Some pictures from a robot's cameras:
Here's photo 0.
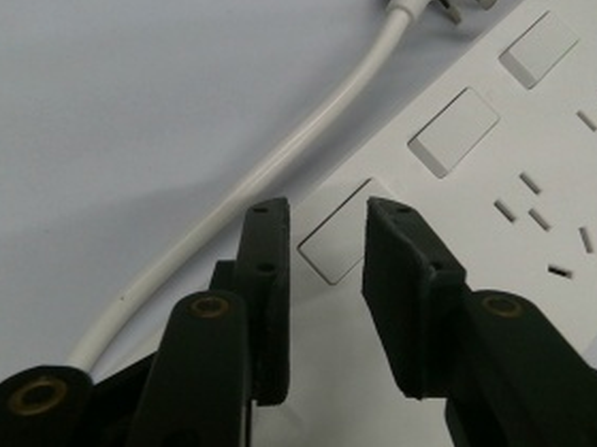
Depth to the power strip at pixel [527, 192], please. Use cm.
13.4
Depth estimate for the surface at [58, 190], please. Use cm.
13.6
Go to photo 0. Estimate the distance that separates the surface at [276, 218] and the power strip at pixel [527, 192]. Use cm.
8.1
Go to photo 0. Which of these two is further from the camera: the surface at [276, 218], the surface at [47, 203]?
surface at [47, 203]
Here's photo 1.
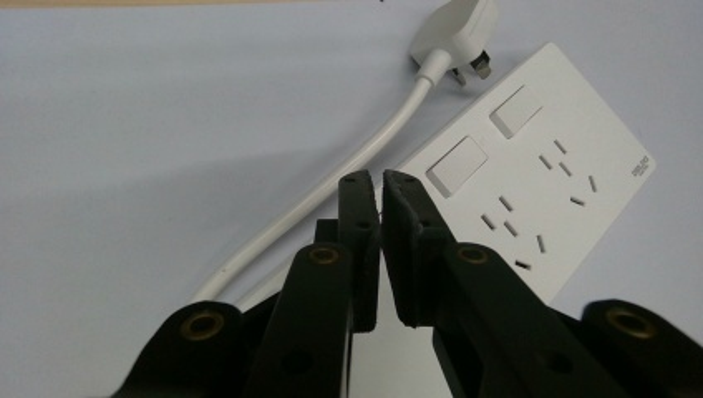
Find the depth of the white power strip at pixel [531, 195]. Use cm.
15.9
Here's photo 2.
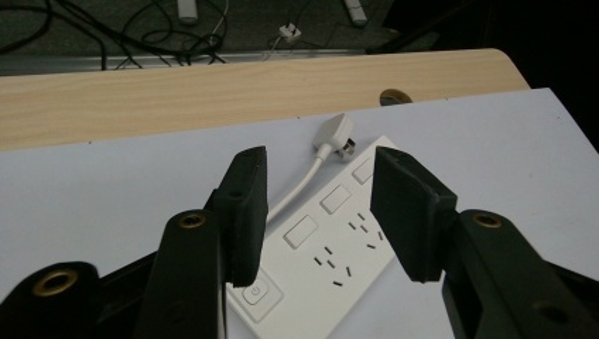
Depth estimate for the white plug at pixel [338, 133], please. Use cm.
29.0
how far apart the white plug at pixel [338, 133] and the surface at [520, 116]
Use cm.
28.6
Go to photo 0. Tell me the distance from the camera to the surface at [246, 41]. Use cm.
15.8
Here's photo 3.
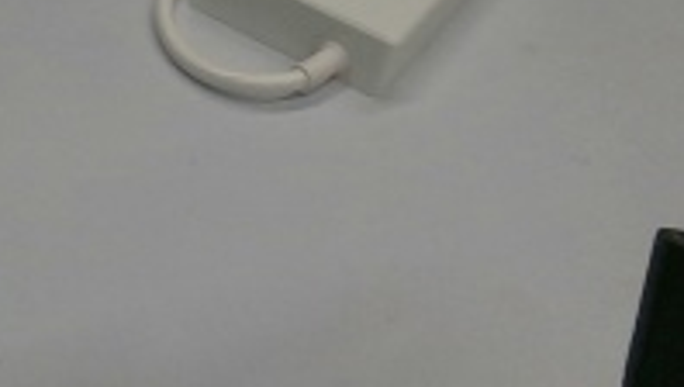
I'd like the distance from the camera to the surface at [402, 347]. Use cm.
21.1
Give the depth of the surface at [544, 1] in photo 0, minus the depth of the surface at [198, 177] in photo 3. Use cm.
-8.4
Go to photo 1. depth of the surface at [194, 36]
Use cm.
16.6
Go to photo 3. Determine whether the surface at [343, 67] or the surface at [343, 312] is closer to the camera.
surface at [343, 312]
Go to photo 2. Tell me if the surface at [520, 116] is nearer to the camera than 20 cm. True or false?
false
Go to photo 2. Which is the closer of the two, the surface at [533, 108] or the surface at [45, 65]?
surface at [533, 108]
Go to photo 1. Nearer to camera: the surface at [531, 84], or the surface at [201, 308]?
surface at [201, 308]
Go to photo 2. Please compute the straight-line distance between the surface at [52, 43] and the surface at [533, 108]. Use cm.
135.0
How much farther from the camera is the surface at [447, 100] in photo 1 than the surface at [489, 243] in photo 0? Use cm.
6.2
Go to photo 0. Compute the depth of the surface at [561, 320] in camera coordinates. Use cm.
12.6
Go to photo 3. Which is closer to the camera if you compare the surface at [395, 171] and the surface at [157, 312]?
surface at [157, 312]
